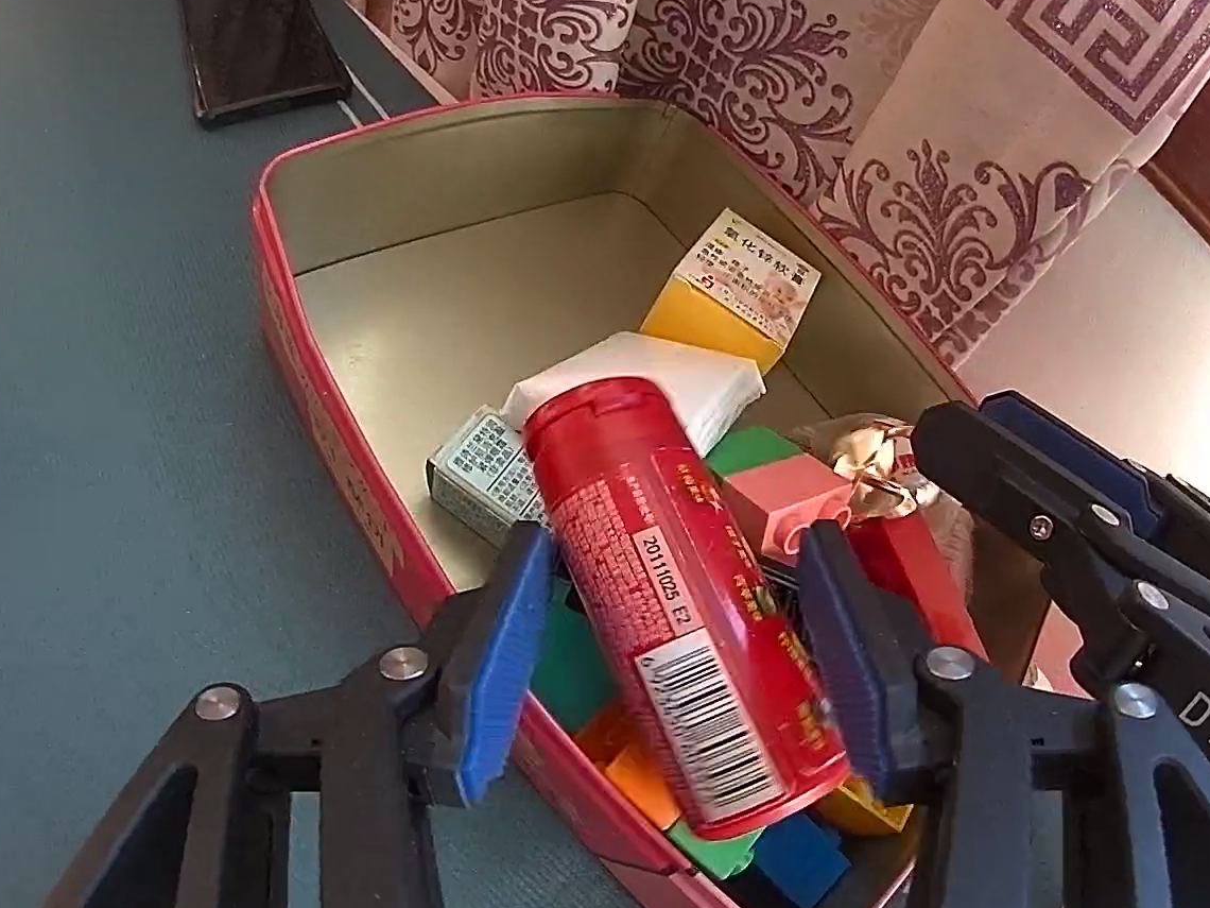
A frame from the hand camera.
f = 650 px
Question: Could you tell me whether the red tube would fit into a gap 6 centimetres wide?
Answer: yep

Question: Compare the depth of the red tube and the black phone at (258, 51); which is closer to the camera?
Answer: the red tube

